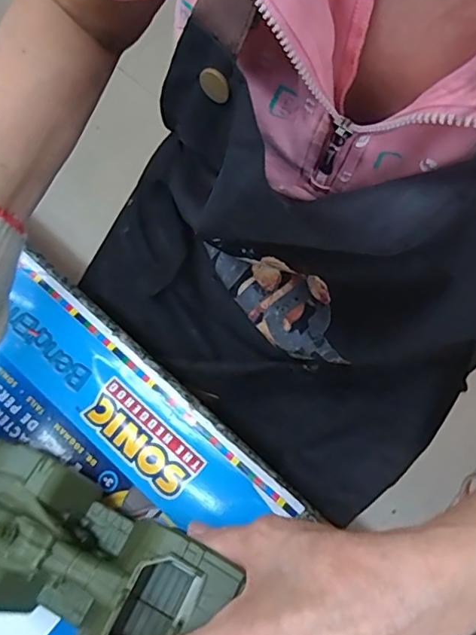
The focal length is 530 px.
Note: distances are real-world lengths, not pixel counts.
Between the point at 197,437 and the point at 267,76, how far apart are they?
0.774 ft

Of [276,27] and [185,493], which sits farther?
[185,493]

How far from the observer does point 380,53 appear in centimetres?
21.0

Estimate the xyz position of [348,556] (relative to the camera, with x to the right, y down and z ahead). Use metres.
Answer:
(0.049, 0.106, 0.241)

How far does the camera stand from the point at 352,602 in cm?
22.9

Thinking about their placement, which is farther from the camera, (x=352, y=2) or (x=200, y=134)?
(x=200, y=134)

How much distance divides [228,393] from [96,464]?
16.0 centimetres

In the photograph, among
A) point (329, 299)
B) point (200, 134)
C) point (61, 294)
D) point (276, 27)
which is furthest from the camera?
point (61, 294)

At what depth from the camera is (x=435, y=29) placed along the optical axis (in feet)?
0.62

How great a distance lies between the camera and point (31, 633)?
343mm

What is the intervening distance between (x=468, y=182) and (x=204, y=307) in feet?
1.07

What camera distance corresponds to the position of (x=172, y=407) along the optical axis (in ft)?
1.23

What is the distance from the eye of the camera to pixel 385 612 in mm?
229

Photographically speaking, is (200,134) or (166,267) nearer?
(200,134)

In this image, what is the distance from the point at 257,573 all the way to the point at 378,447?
257 mm

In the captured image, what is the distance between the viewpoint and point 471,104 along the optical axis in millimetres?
170

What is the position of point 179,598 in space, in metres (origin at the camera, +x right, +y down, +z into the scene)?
(-0.031, 0.150, 0.290)

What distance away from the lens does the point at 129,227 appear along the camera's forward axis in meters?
0.55

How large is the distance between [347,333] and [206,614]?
182 mm

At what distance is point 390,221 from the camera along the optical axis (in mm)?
220

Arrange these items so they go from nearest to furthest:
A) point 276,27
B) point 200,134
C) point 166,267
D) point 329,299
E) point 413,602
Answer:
point 276,27
point 413,602
point 200,134
point 329,299
point 166,267

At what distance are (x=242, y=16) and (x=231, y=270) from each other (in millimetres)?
231

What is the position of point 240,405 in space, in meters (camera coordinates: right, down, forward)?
(0.002, 0.081, 0.496)
